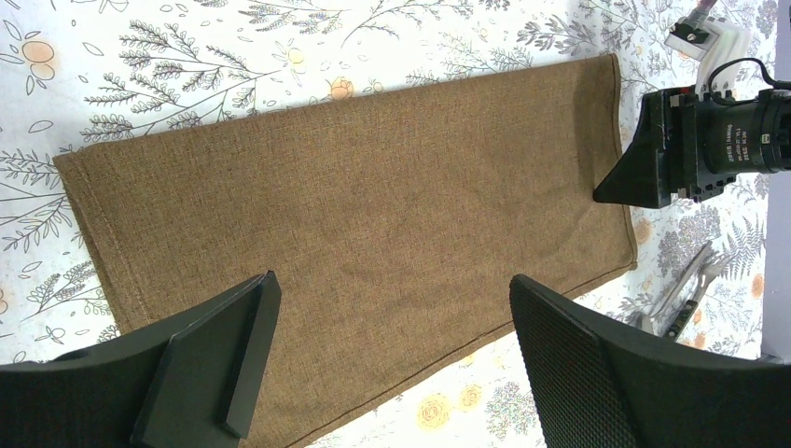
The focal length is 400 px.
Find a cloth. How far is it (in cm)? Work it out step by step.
Location: (405, 195)
Edge pixels: (334, 102), (387, 398)
Span in pixels = sqrt((387 - 334)**2 + (398 - 102)**2) = 301 px
Physical span ~ 23.4 cm
Depth = focal length * physical span / span in pixels = 400 * 23.4 / 301 = 31.1 cm
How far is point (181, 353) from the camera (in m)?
0.083
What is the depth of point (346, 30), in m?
0.289
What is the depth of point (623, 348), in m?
0.077
